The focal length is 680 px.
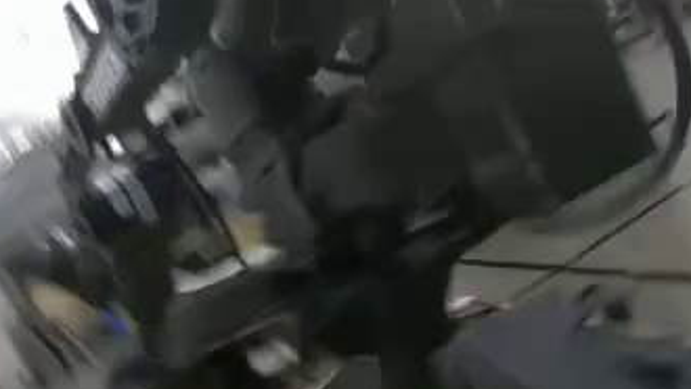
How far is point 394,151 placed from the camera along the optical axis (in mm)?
270

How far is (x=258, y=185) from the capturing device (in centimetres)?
29.1

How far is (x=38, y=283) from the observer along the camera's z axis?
3.501 metres

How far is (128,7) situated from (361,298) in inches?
6.31

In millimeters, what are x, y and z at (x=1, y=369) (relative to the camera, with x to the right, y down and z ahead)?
(-1808, 916, 3488)

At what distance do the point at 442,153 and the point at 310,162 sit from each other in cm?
5.2

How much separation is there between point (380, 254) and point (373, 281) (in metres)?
0.011

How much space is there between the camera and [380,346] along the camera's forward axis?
27.5 cm

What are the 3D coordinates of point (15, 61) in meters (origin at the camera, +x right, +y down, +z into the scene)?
(-1.626, -0.649, 3.434)

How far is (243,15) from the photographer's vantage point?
260 mm

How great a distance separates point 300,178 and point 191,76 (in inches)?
3.01

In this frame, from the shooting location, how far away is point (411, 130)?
269mm

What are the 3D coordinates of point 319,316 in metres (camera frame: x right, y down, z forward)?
(-0.010, 0.049, 0.269)

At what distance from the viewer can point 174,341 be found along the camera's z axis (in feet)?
0.817

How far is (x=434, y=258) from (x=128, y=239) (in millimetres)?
321

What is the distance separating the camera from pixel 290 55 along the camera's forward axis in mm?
269

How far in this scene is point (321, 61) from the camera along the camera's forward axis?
271 millimetres

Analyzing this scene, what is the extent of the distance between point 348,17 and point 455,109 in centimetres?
5.4
